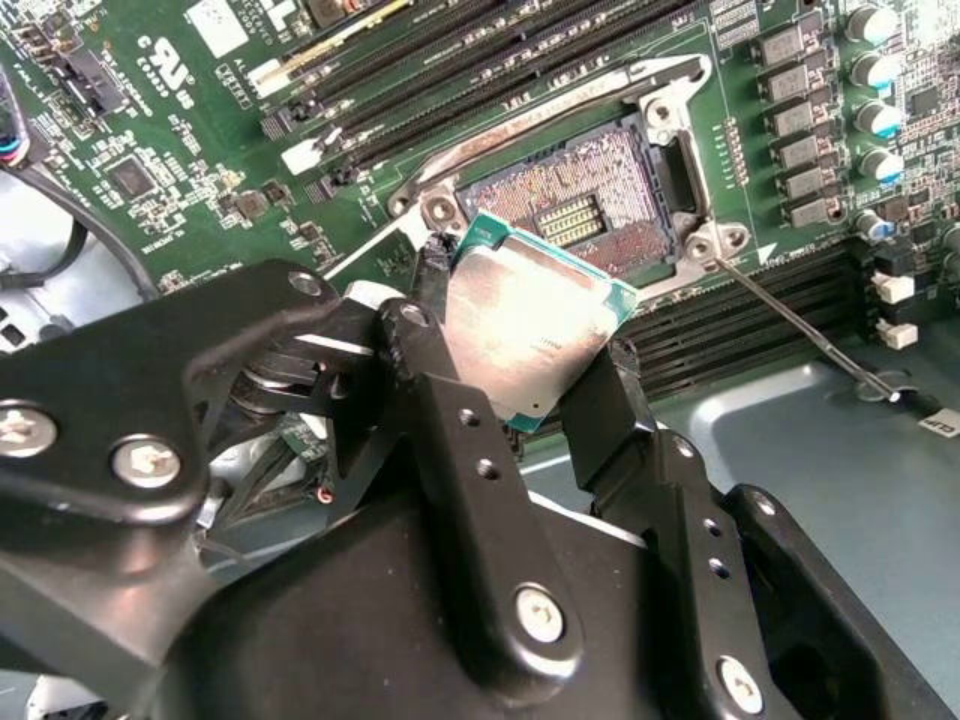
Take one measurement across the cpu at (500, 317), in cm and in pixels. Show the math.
Actual size ≈ 3.9 cm
Opposite edges: (447, 289), (587, 365)
Size in pixels = √((587 − 447)² + (365 − 289)²) = 159 px
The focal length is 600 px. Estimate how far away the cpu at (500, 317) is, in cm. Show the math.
Depth = focal length × actual size ÷ size in pixels = 600 × 3.9 ÷ 159 = 14.7 cm
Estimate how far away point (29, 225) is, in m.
0.210
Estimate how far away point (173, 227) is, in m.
0.195
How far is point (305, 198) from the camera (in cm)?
18.9
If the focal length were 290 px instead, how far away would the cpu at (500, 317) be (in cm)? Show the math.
Depth = focal length × actual size ÷ size in pixels = 290 × 3.9 ÷ 159 = 7.1 cm
